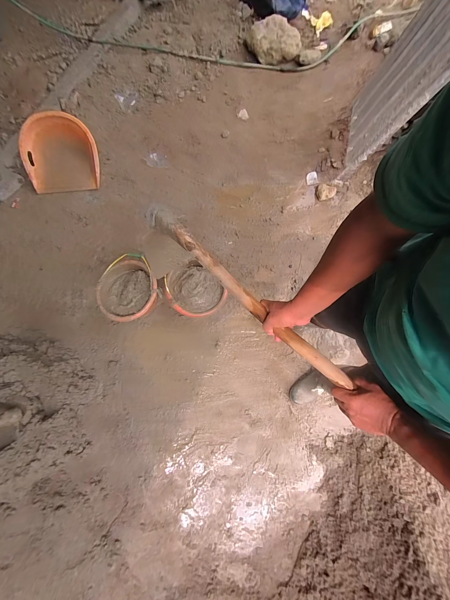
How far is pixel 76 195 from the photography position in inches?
58.20

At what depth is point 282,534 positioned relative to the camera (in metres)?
1.007

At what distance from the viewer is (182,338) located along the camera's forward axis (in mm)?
1241

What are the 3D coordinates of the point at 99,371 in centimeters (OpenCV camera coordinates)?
(-62.8, 36.1, 120.9)

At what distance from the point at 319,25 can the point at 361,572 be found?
3.045 metres

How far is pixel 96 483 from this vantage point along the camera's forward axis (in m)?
1.081

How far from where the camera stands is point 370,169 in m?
1.398

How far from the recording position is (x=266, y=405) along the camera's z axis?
3.781 feet

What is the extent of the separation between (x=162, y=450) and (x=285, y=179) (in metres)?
1.608

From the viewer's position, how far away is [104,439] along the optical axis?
1123 mm

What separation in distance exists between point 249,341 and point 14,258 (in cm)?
141.2

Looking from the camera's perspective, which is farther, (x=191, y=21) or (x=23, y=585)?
(x=191, y=21)

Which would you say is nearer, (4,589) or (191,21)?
(4,589)

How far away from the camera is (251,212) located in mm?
1423

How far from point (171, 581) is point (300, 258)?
5.120 ft

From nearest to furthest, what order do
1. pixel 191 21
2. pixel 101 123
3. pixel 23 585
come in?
pixel 23 585 → pixel 101 123 → pixel 191 21

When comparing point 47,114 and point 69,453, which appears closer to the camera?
point 69,453

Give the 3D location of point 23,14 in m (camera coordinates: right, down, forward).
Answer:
(-1.422, -2.017, 1.700)

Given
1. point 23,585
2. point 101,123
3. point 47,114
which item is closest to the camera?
point 23,585

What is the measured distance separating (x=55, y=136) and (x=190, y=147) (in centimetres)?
78.1

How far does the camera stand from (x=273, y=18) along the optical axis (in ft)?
5.151

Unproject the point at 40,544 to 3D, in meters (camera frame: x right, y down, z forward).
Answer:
(-0.787, 1.040, 1.025)

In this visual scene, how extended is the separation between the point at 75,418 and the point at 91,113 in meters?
1.854
